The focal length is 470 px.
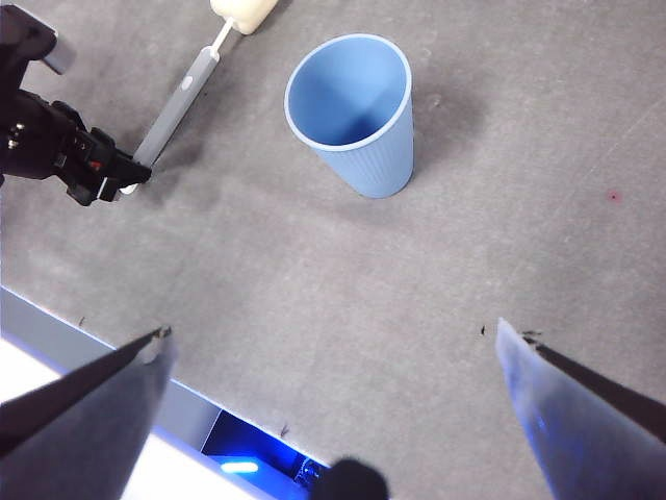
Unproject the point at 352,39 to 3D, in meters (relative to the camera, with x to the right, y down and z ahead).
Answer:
(0.007, -0.136, 0.306)

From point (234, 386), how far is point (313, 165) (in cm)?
19.6

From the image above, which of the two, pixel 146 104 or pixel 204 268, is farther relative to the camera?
pixel 146 104

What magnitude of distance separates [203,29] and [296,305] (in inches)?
12.64

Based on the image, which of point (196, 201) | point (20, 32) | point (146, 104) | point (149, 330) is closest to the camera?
point (20, 32)

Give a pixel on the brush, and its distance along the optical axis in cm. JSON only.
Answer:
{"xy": [182, 99], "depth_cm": 46.0}

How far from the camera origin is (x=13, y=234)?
483mm

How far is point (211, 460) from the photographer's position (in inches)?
14.35

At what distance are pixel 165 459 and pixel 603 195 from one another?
1.243 feet

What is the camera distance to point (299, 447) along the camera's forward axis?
34.2cm

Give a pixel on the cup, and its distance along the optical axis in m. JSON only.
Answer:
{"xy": [354, 116], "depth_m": 0.371}

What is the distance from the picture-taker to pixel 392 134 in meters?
0.288

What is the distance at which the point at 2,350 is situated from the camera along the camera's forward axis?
0.449 m

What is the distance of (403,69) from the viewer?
0.292 m

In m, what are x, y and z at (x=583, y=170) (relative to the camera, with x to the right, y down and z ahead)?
(0.177, -0.057, 0.345)

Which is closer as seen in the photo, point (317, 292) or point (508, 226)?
point (508, 226)

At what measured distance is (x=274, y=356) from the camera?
368 millimetres

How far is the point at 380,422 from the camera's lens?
0.332 m

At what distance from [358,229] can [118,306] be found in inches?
8.96
